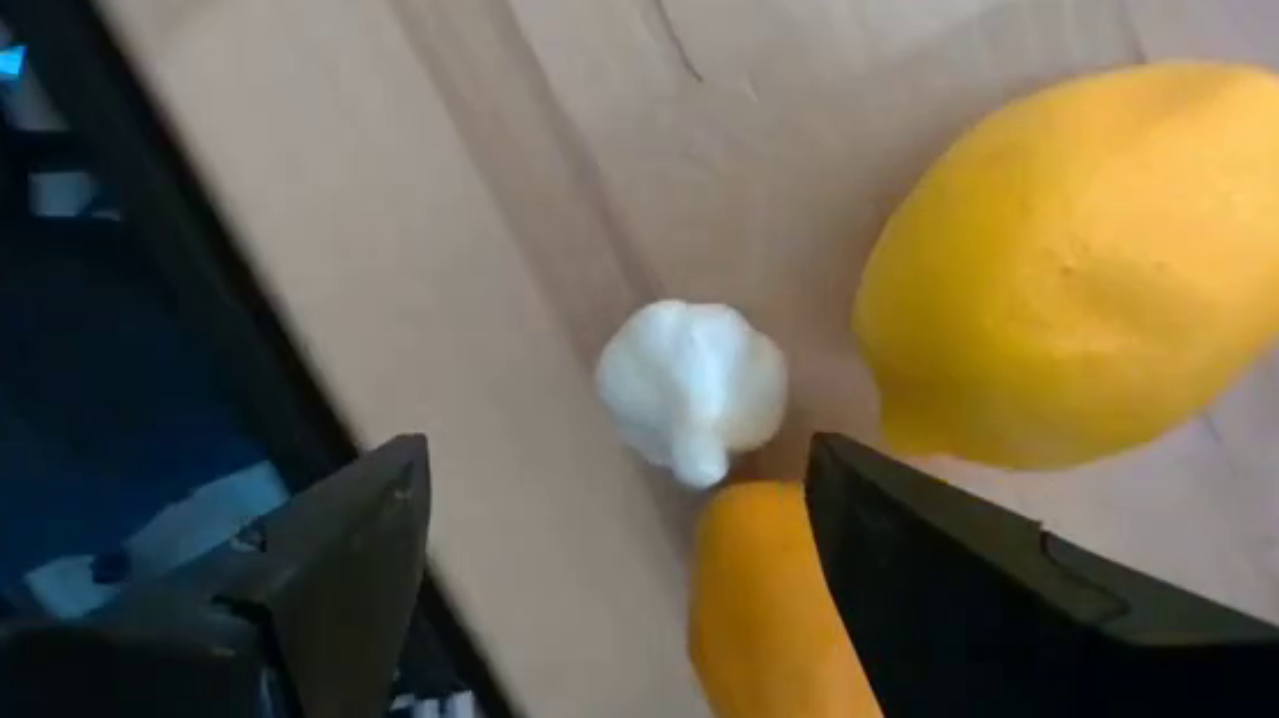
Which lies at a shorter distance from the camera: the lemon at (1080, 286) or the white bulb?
lemon
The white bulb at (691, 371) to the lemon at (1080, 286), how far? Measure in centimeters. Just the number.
6.0
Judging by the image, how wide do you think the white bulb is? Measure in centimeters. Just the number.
3.3
